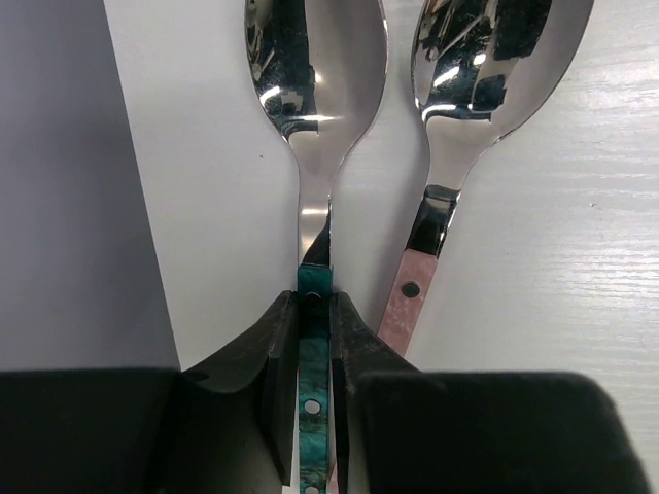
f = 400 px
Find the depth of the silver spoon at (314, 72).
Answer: about 11.7 centimetres
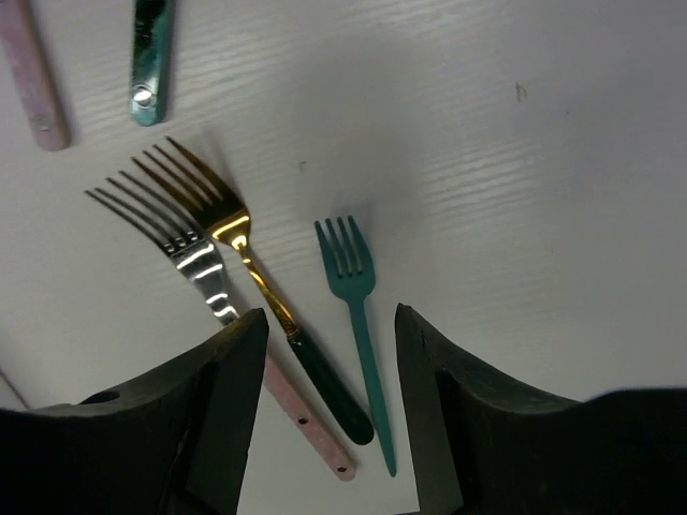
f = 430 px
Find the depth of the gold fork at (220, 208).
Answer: about 18.7 centimetres
